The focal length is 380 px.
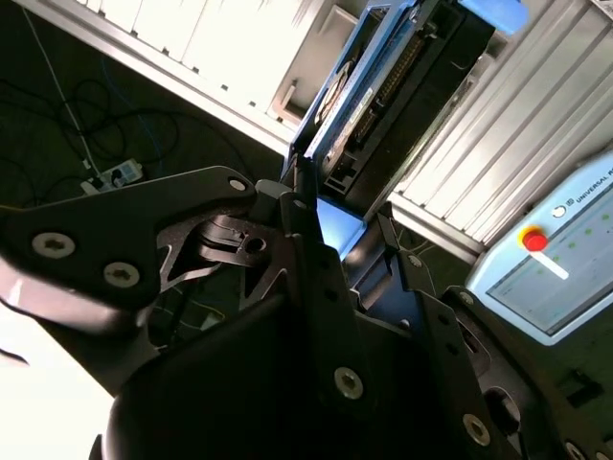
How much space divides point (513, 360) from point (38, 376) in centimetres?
11.0

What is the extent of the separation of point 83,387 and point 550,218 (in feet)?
1.942

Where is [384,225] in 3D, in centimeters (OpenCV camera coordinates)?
(2.9, -0.1, 13.8)

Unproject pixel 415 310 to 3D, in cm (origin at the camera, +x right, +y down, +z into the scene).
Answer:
(2.9, 2.2, 9.9)

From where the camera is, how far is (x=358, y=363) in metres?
0.071

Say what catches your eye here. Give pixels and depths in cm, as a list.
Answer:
- disk (412, 77): 12.6 cm

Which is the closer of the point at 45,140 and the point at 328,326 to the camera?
the point at 328,326

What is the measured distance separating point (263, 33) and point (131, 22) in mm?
155

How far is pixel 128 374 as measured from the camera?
0.063 metres

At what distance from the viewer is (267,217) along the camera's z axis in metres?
0.114

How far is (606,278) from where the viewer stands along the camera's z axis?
570 mm

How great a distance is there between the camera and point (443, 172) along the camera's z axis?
1.725 feet

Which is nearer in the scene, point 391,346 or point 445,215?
point 391,346

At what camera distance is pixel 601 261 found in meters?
0.557

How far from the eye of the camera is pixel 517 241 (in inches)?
21.07

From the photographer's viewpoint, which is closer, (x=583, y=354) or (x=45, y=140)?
(x=45, y=140)

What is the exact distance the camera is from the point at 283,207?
11.3cm

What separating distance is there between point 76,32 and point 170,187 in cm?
47.4
